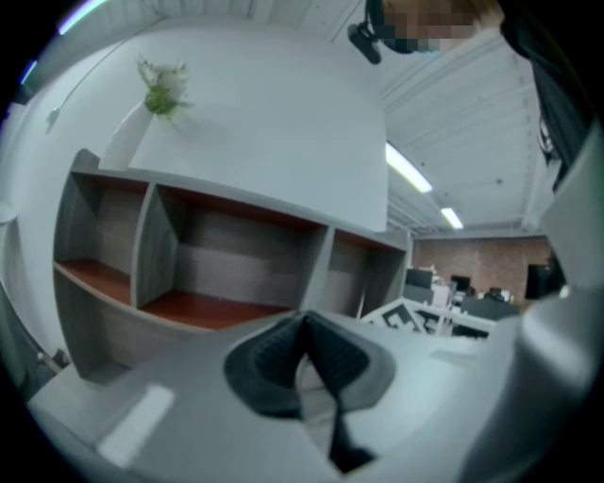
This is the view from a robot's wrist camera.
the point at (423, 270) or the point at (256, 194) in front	The point at (256, 194).
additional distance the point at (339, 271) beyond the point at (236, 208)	174 mm.
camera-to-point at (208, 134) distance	283 mm.
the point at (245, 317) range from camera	246 mm.
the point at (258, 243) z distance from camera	329 mm.
